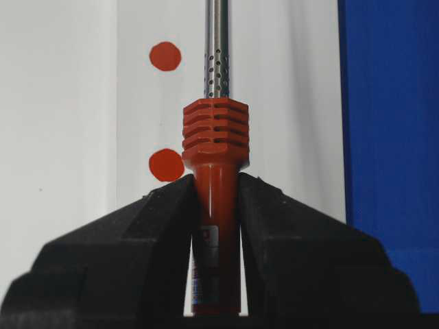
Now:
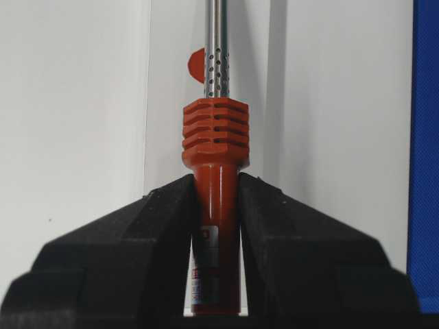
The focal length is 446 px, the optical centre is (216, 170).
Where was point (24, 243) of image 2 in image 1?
[26, 212]
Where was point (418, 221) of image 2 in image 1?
[356, 185]
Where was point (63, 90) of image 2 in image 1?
[56, 85]
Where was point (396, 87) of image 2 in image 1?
[331, 74]
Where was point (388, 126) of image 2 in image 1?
[326, 106]
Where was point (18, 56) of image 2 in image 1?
[18, 59]
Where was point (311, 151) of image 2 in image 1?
[263, 128]
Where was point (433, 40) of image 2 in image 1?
[361, 35]
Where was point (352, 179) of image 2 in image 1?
[298, 151]
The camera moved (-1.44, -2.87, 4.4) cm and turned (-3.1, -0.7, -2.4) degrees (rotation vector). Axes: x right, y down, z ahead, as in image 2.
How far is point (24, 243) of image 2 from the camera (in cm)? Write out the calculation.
Match in image 1: (26, 212)
Lens distortion: small
Without the rotation = (26, 212) rotated by (3.1, 0.7, 2.4) degrees = (32, 180)
Disparity in y = 180 - 243 = -63 px
Pixels from centre = 180 - 170 = 10 px
Depth = (focal length × move down - pixels from centre × move ahead) / disparity = (446 × (-2.87) - 10 × 4.4) / (-63) = (-1280.02 - 44) / (-63) = -1324.02 / (-63) = 21.0 cm
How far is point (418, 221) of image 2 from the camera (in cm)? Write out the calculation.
Match in image 1: (356, 185)
Lens distortion: small
Without the rotation = (356, 185) rotated by (3.1, 0.7, 2.4) degrees = (362, 167)
Disparity in x = 362 - 418 = -56 px
Pixels from centre = 362 - 216 = 146 px
Depth = (focal length × move right - pixels from centre × move ahead) / disparity = (446 × (-1.44) - 146 × 4.4) / (-56) = (-642.24 - 642.4) / (-56) = -1284.64 / (-56) = 22.9 cm
